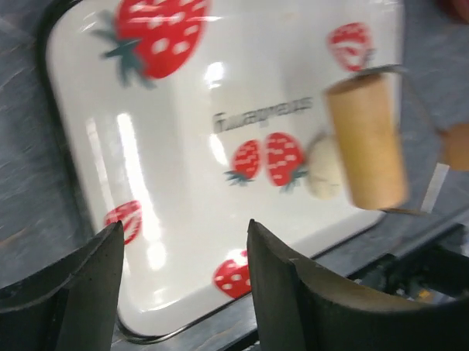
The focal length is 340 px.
[request] Is it the strawberry-print tray or the wooden roller at [360, 104] that's farther from the camera?
[reply] The strawberry-print tray.
[request] I need the length of the wooden roller at [360, 104].
[reply] 10.1cm.
[request] Could you work out the distance between the strawberry-print tray at [188, 79] and the wooden roller at [360, 104]?
[reply] 12.2cm.
